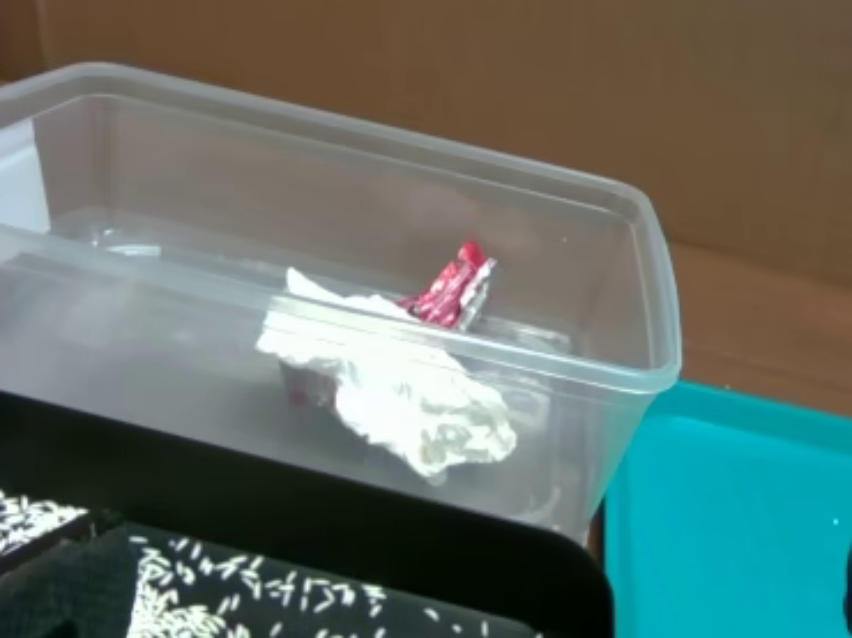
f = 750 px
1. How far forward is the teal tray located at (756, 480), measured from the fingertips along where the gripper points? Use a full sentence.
The forward distance from the fingertips along the gripper's axis to the teal tray is 9.0 inches.
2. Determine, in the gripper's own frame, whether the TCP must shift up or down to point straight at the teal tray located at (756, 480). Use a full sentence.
In gripper coordinates, the vertical direction toward the teal tray located at (756, 480) is down.
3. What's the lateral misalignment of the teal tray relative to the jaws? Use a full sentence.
The off-center distance of the teal tray from the gripper centerline is 5.2 inches to the right.
